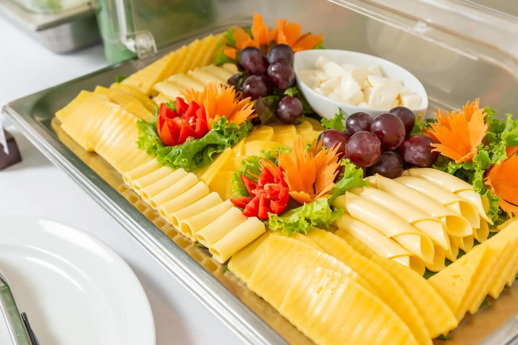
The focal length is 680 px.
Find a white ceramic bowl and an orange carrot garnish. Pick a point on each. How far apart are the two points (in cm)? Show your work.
White ceramic bowl: pixel (358, 61), depth ≈ 54.3 cm
Orange carrot garnish: pixel (271, 35), depth ≈ 57.8 cm
Offset across the image ≈ 7.4 cm
Depth offset = 57.8 - 54.3 = 3.5 cm
Total distance = sqrt(offset across the image^2 + depth offset^2) = sqrt(7.4^2 + 3.5^2) = 8.2 cm
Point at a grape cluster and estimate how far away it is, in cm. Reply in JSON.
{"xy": [382, 143], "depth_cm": 44.1}
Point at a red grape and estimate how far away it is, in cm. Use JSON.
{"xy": [418, 151], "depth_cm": 44.3}
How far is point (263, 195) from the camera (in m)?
0.424
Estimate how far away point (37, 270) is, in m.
0.435
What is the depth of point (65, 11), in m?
0.645
